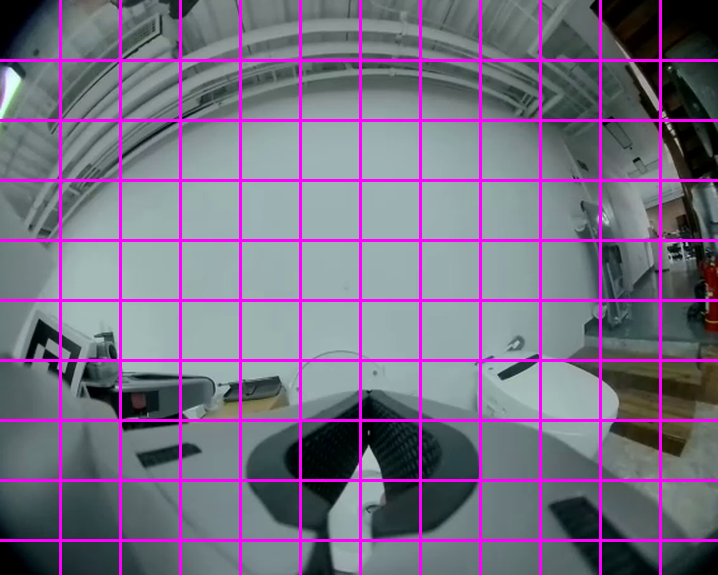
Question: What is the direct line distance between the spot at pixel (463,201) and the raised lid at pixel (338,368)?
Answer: Roughly 111.5 cm

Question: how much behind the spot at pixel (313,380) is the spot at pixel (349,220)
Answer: Roughly 30.4 cm

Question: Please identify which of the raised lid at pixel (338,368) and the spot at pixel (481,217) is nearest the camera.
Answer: The raised lid at pixel (338,368)

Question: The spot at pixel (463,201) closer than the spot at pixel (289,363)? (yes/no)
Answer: No

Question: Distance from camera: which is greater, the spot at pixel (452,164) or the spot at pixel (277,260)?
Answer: The spot at pixel (452,164)

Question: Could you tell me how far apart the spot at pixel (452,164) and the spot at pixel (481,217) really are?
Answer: Roughly 39.0 cm

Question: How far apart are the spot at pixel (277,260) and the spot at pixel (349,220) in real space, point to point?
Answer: Roughly 40.4 cm

